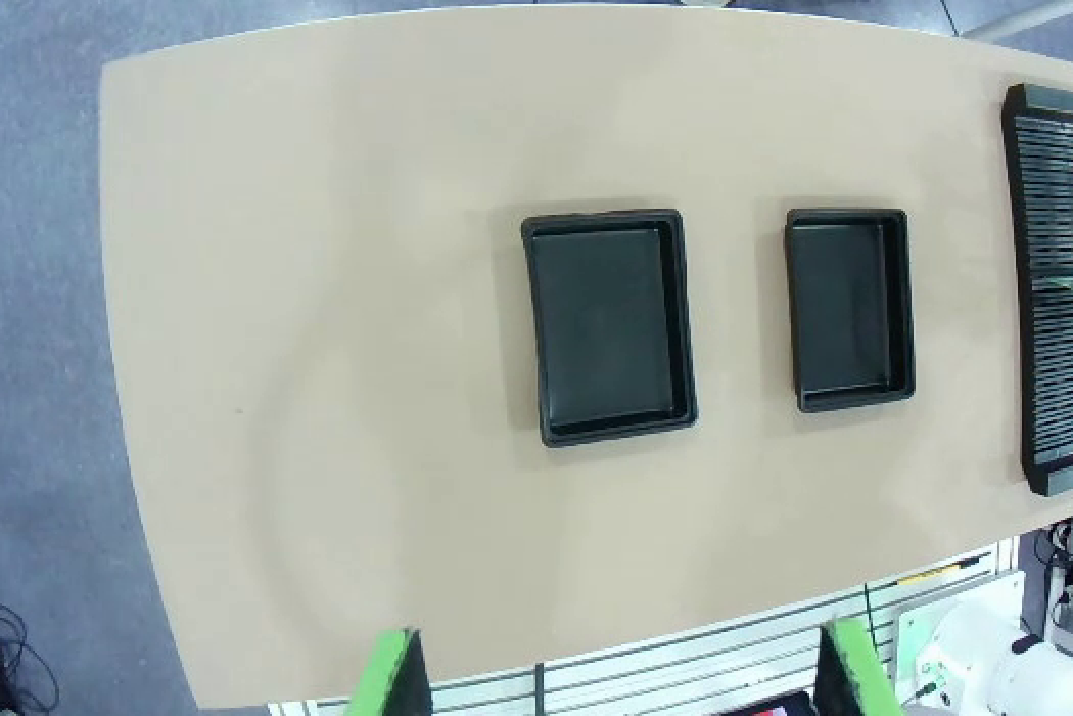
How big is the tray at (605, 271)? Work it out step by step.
True span ≈ 18.9 cm
Opposite edges: (600, 215), (621, 437)
Span in pixels = √((621 - 600)² + (437 - 215)²) = 223 px
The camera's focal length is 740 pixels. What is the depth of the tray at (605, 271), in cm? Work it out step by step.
Depth = focal length · true span / span in pixels = 740 · 18.9 / 223 = 62.7 cm
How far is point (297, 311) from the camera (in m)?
0.564
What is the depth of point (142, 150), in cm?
50.1
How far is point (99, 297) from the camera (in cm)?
123.1
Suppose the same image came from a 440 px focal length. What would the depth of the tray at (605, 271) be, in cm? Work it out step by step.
Depth = focal length · true span / span in pixels = 440 · 18.9 / 223 = 37.3 cm
